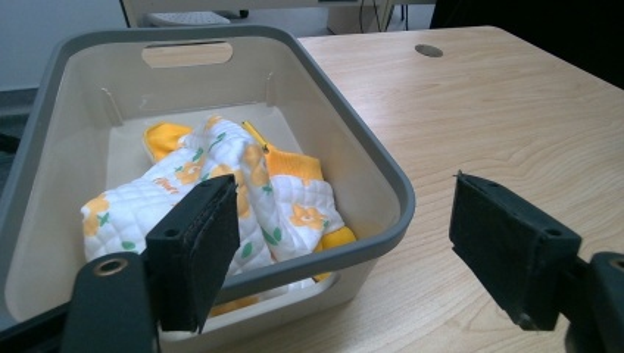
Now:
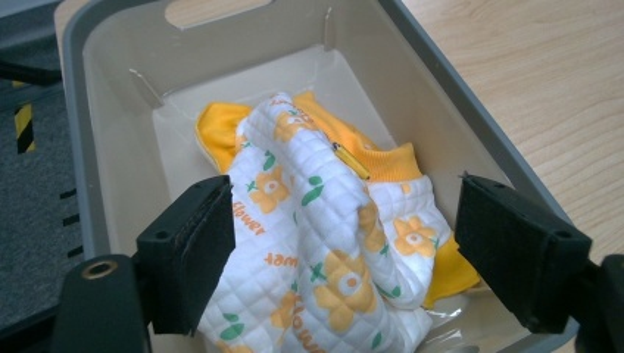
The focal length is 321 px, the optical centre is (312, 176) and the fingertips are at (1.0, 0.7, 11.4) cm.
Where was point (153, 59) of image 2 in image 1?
[124, 86]
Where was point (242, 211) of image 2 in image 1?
[164, 181]
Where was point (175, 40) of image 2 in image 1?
[146, 75]
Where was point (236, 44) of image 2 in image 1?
[194, 88]
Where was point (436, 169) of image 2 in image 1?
[338, 181]
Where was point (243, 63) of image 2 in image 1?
[199, 106]
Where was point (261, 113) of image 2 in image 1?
[200, 126]
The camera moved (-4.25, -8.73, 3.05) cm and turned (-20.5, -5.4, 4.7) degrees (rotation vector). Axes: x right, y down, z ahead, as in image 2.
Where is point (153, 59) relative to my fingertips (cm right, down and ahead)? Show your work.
Same point in image 1: (124, 86)
Lens distortion: small
Without the rotation = (124, 86) rotated by (20.5, 5.4, -4.7) degrees = (122, -31)
Parallax in y = -31 - 59 = -90 px
Pixels from centre = -31 - 176 = -207 px
Depth = (focal length * move down - pixels from centre * move ahead) / parallax = (321 * (-8.73) - (-207) * 3.05) / (-90) = (-2802.33 - (-631.35)) / (-90) = -2170.98 / (-90) = 24.1 cm
Right of the camera = (x - centre x) * depth / focal length = (153 - 312) * 24.1 / 321 = -11.9 cm
Down from the camera = (y - centre y) * depth / focal length = (59 - 176) * 24.1 / 321 = -8.8 cm
Offset = (right, down, depth) - fingertips = (-11.9, -8.8, 24.1) - (1.0, 0.7, 11.4) = (-12.9, -9.5, 12.7) cm
If I closed now, would that point be between the fingertips? no
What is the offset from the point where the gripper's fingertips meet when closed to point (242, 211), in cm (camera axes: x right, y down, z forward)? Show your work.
Same point in image 1: (164, 181)
Lens distortion: small
Without the rotation = (164, 181) rotated by (20.5, 5.4, -4.7) degrees = (189, 75)
Parallax in y = 75 - 211 = -136 px
Pixels from centre = 75 - 176 = -101 px
Depth = (focal length * move down - pixels from centre * move ahead) / parallax = (321 * (-8.73) - (-101) * 3.05) / (-136) = (-2802.33 - (-308.05)) / (-136) = -2494.28 / (-136) = 18.3 cm
Right of the camera = (x - centre x) * depth / focal length = (242 - 312) * 18.3 / 321 = -4.0 cm
Down from the camera = (y - centre y) * depth / focal length = (211 - 176) * 18.3 / 321 = 2.0 cm
Offset = (right, down, depth) - fingertips = (-4.0, 2.0, 18.3) - (1.0, 0.7, 11.4) = (-5.0, 1.3, 6.9) cm
If I closed now, would that point be between the fingertips? no
